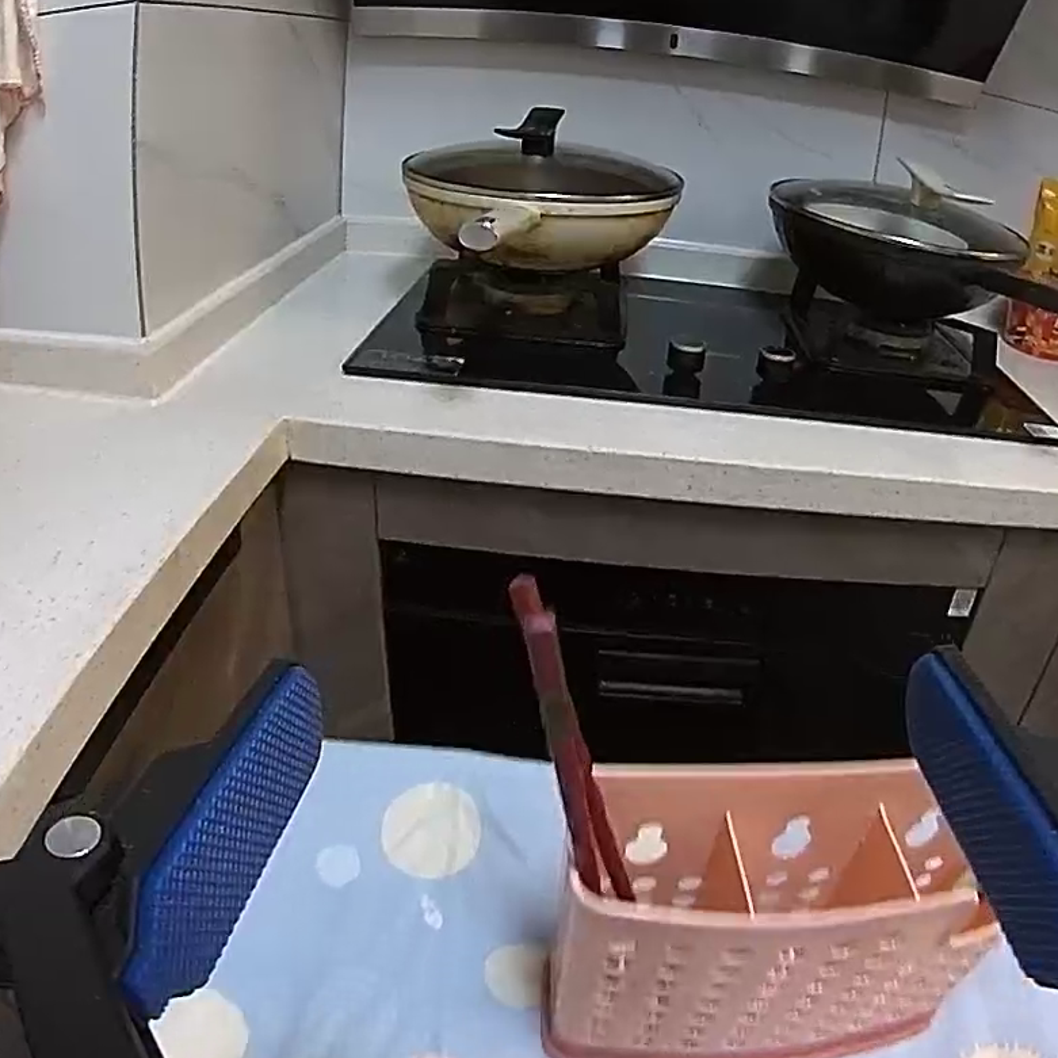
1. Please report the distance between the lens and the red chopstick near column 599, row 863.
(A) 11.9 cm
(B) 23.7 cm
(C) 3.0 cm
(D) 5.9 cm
B
